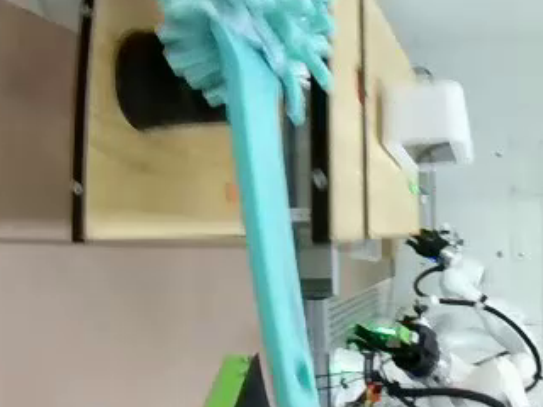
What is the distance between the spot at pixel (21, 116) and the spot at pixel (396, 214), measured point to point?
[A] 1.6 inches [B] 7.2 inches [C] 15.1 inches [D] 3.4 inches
C
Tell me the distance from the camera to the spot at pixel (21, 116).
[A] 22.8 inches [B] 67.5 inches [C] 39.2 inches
A
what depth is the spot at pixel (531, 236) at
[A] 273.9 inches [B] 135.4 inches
B
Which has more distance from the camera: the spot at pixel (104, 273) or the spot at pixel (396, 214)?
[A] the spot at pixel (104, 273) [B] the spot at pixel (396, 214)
A
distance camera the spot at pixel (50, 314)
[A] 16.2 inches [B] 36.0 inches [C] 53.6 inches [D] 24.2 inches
D
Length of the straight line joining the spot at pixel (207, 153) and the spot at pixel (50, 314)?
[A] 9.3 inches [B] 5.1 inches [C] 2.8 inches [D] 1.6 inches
A
